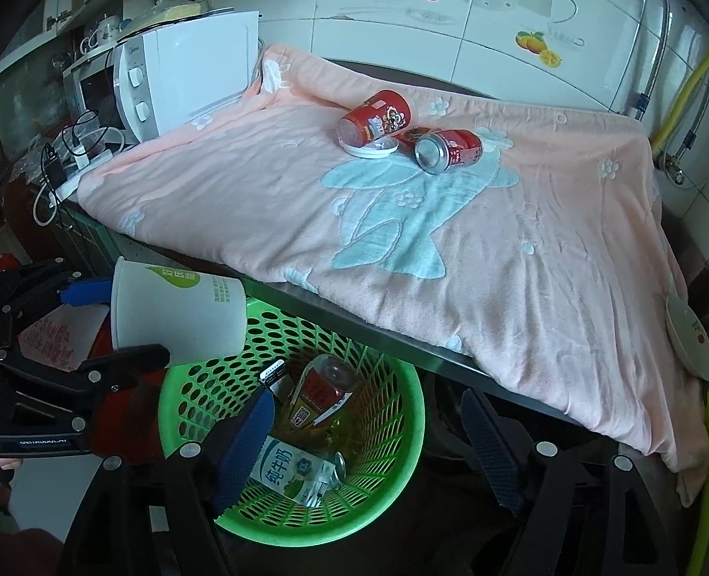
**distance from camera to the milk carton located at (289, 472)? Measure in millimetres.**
302mm

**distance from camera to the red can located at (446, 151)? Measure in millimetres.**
374mm

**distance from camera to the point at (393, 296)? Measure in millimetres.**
240mm

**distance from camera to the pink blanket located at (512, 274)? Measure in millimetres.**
300mm

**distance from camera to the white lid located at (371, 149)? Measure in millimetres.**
415mm

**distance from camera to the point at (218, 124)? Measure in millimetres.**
470mm

